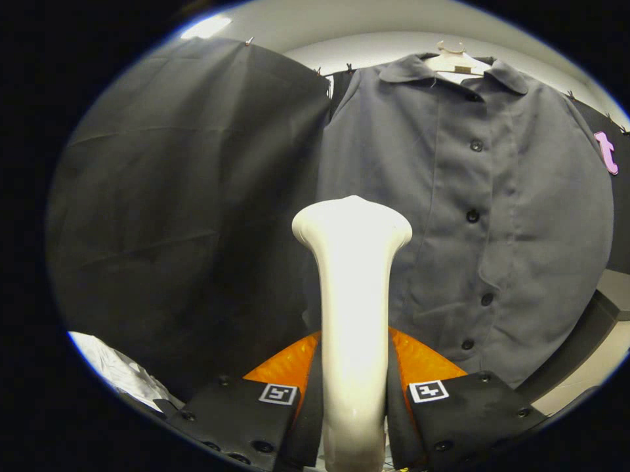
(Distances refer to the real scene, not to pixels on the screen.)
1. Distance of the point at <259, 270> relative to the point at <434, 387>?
approx. 31.2 in
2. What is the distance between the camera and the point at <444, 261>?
approx. 8.7 in
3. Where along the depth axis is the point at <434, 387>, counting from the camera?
approx. 2.1 in
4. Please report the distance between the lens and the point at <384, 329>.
approx. 4.1 in
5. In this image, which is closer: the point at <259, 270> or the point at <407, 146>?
the point at <407, 146>
